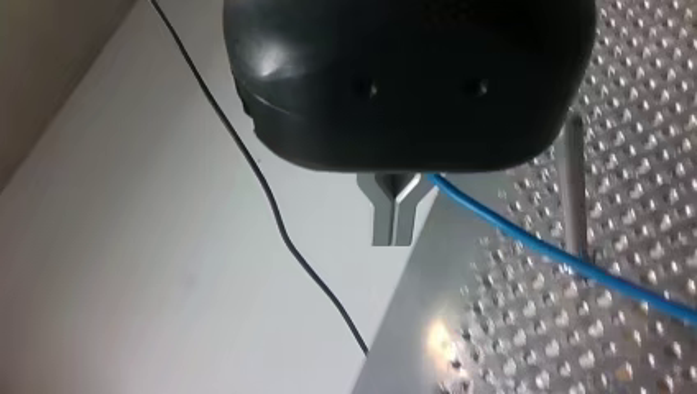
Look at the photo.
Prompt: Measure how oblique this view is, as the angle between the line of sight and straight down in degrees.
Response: approximately 40 deg

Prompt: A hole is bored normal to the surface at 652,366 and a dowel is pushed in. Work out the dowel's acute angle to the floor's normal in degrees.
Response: approximately 0 deg

